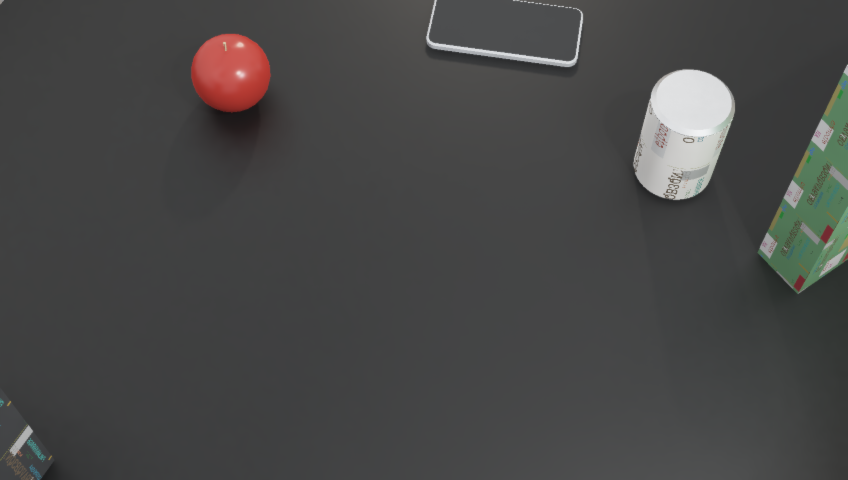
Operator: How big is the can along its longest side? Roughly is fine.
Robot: 12 centimetres
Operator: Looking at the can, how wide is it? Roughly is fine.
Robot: 7 centimetres
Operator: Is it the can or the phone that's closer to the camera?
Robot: the can
